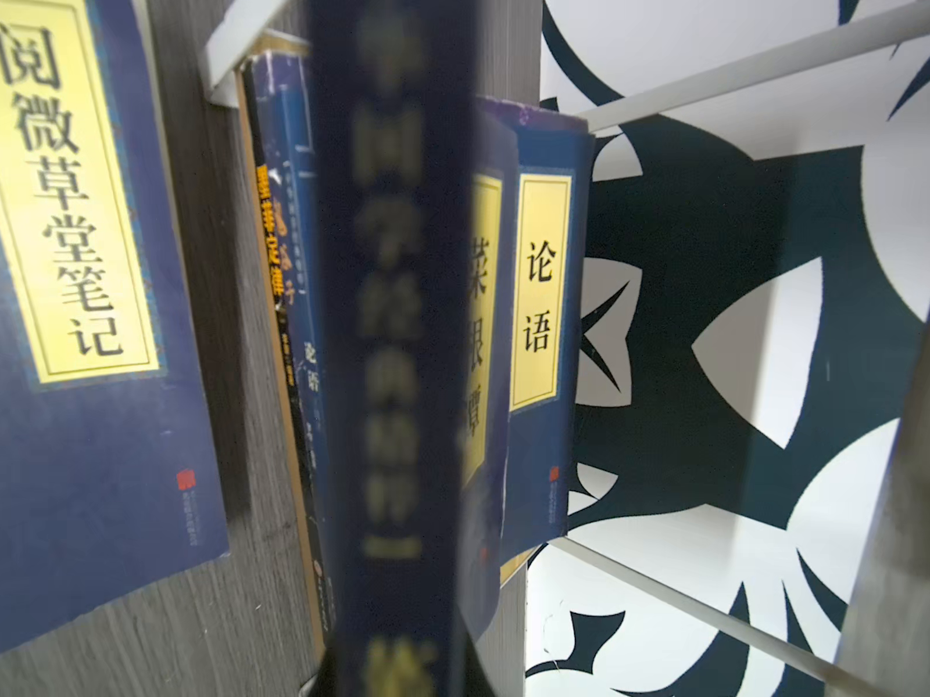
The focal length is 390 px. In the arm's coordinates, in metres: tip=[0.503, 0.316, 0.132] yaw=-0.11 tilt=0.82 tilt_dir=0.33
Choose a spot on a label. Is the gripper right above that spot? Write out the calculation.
Label: at (18, 47)
Going straight down, the gripper lands at: (235, 448)
Error right in the image ~ -0.054 m
Error up in the image ~ 0.118 m
Image right, in the arm's axes = (cos(yaw), sin(yaw)) = (cos(-0.11), sin(-0.11)) = (0.994, -0.110)
Image up, in the arm's axes = (-sin(yaw), cos(yaw)) = (0.110, 0.994)
Move = error right * image right + error up * image up = -0.054 * (0.994, -0.110) + 0.118 * (0.110, 0.994) = (-0.041, 0.123) m
New position = tip + move = (0.503, 0.316) + (-0.041, 0.123) = (0.462, 0.439) m
Length of the move = sqrt((-0.041)**2 + 0.123**2) = 0.130 m
Lined up (within 0.02 m)? 0.130 >= 0.02, so no
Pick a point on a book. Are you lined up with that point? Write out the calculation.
Book: at (53, 492)
Going straight down, the gripper lands at: (235, 448)
Error right in the image ~ -0.059 m
Error up in the image ~ 0.007 m, after correcting for the viewing angle (in raw pixels, the point is below the landing spot)
Image right, in the arm's axes = (cos(yaw), sin(yaw)) = (cos(-0.11), sin(-0.11)) = (0.994, -0.110)
Image up, in the arm's axes = (-sin(yaw), cos(yaw)) = (0.110, 0.994)
Move = error right * image right + error up * image up = -0.059 * (0.994, -0.110) + 0.007 * (0.110, 0.994) = (-0.058, 0.013) m
New position = tip + move = (0.503, 0.316) + (-0.058, 0.013) = (0.445, 0.329) m
Length of the move = sqrt((-0.058)**2 + 0.013**2) = 0.059 m
Lined up (within 0.02 m)? 0.059 >= 0.02, so no
